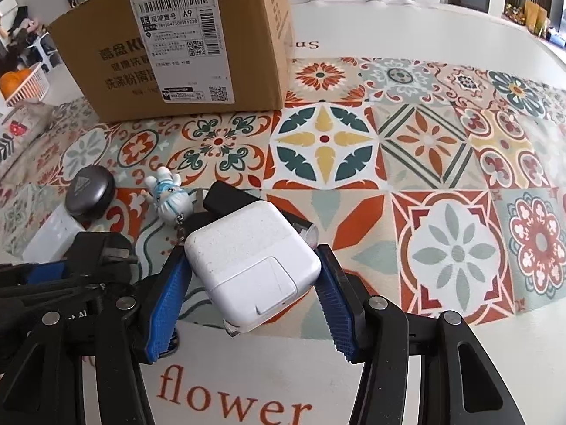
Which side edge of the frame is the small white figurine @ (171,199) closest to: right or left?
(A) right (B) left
B
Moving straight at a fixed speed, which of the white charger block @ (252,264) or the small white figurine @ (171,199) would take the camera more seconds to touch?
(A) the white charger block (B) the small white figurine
B
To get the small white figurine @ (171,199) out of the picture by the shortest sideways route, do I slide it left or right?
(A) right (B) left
B
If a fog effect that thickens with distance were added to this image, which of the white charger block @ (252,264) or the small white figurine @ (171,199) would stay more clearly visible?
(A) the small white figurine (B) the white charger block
B
